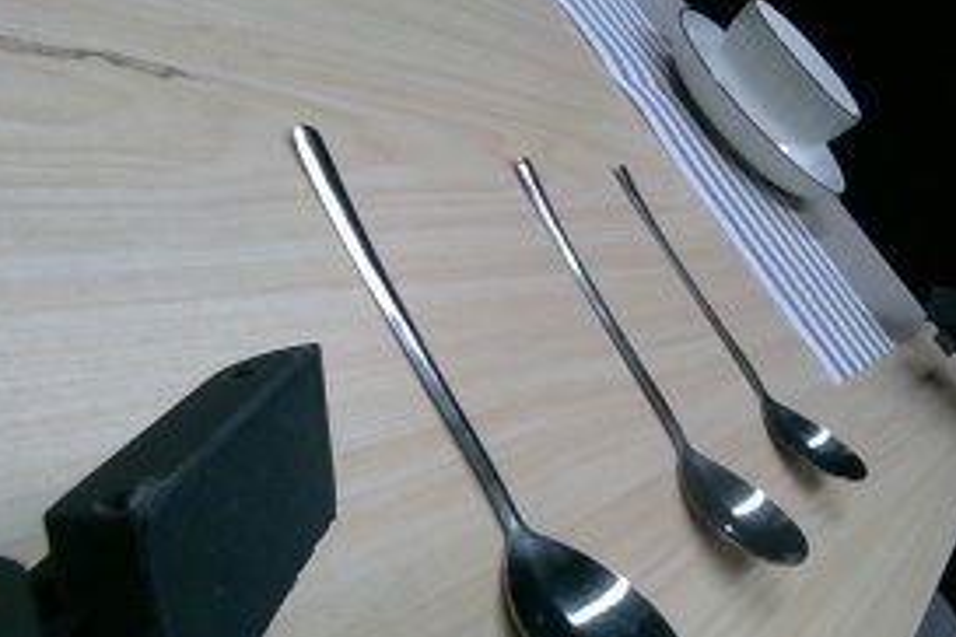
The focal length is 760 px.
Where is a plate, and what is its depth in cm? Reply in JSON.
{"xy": [803, 169], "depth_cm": 51.1}
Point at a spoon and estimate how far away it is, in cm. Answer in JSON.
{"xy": [597, 631], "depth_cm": 17.4}
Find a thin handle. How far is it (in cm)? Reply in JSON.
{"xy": [306, 138], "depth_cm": 22.5}
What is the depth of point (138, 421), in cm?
14.5
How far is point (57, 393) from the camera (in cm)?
13.9
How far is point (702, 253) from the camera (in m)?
0.389
